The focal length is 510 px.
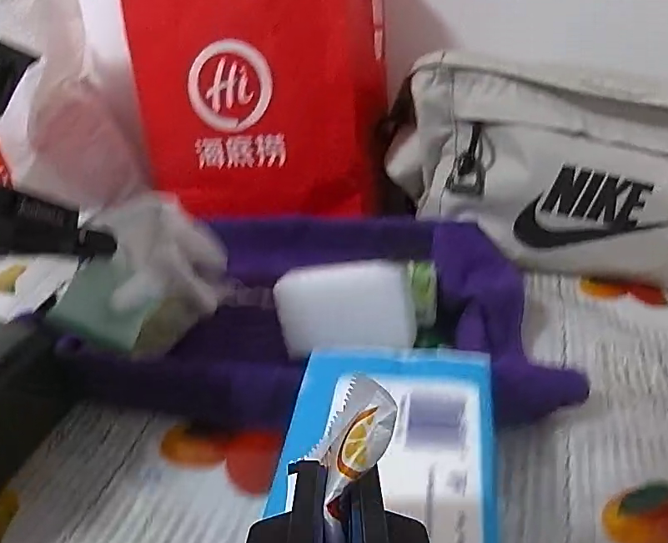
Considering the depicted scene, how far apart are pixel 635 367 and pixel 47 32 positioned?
0.581m

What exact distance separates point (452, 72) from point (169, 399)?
13.13 inches

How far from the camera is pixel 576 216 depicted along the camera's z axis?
37.9 cm

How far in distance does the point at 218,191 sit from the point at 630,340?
0.393 metres

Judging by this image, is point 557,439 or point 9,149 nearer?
point 557,439

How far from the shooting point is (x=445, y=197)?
0.426 metres

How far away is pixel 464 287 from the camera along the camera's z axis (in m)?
0.341

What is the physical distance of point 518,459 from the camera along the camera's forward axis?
24.8cm

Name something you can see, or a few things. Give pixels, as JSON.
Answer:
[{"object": "snack sachet", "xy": [360, 436]}]

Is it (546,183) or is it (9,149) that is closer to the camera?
(546,183)

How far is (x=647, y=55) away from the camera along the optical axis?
1.412ft

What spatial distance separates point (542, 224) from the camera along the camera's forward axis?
0.392 meters

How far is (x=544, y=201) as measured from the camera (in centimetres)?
38.5

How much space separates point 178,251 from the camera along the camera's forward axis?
0.345m

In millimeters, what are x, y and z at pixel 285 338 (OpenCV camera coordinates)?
(-31, 42, 322)

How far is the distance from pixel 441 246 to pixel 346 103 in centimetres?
14.7

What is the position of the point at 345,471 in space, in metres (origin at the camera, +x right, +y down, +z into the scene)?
(0.002, 0.042, 0.103)

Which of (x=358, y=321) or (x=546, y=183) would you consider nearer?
(x=358, y=321)
